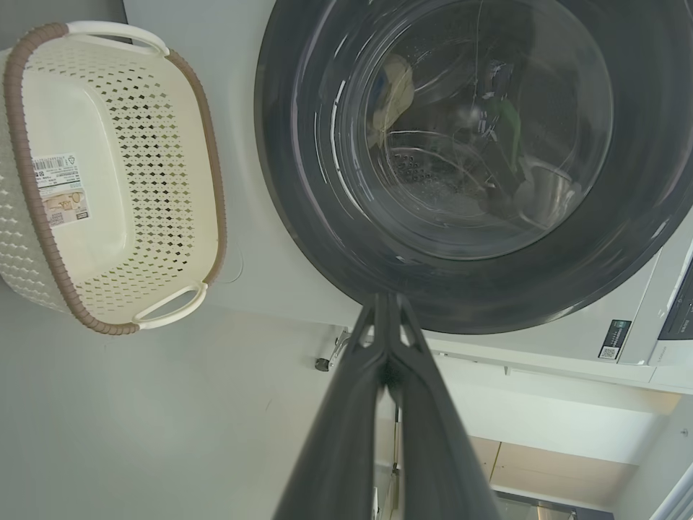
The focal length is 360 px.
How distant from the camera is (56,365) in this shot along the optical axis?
0.489 meters

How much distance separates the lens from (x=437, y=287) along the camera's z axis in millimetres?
440

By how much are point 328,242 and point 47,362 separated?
39.0cm

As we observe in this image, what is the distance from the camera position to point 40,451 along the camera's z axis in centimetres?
47.3

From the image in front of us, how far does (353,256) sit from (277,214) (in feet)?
0.350

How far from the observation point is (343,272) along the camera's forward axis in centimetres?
45.5

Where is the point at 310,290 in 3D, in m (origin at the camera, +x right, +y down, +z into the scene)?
(-0.053, 0.046, 0.534)

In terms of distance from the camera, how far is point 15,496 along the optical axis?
443mm

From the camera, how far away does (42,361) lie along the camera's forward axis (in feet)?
1.542

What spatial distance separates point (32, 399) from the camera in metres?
0.461

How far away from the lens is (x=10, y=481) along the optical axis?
43.7cm

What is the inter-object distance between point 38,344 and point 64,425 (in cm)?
12.6

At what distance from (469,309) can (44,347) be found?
0.537 m

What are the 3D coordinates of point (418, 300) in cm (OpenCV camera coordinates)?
(9.1, 5.2, 44.3)

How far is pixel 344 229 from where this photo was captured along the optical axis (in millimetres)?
455

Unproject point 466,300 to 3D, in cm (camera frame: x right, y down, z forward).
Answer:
(15.1, 5.1, 43.0)
